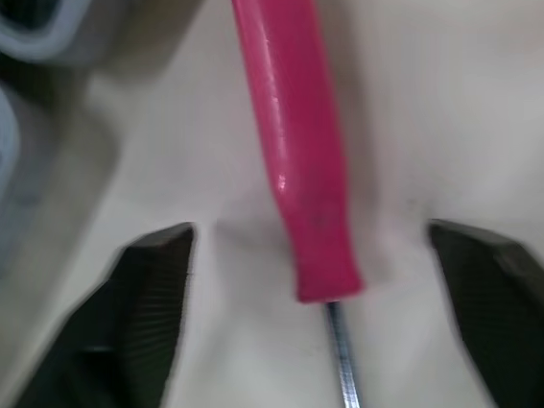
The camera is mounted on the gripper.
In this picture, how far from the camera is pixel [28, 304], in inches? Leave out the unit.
5
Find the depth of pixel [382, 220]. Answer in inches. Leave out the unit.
4
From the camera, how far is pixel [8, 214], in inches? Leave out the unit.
4
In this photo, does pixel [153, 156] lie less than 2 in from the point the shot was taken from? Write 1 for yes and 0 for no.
0
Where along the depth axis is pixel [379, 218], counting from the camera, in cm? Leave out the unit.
10
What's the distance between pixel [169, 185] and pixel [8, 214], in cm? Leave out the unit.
4
